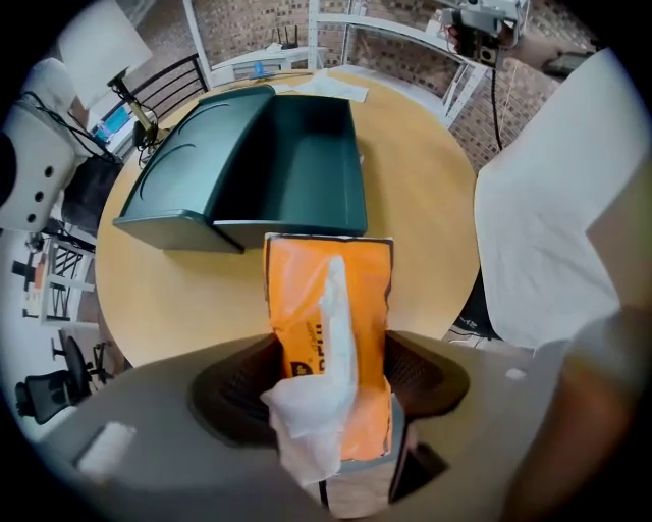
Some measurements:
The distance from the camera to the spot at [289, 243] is 72 mm.
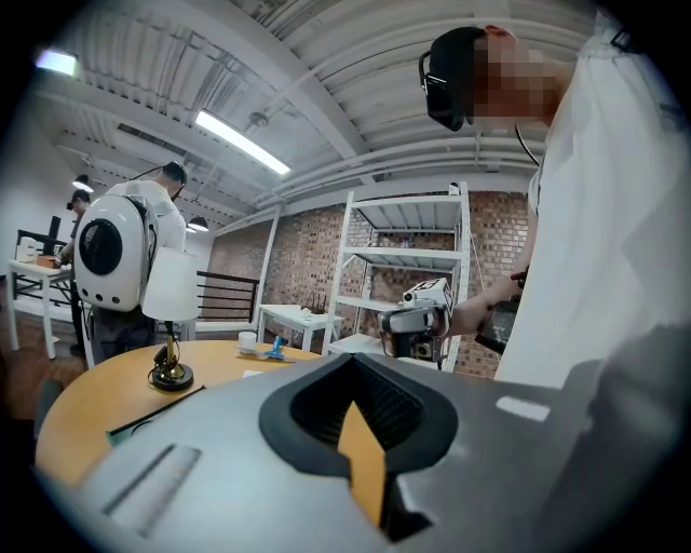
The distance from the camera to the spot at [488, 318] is 252 mm.
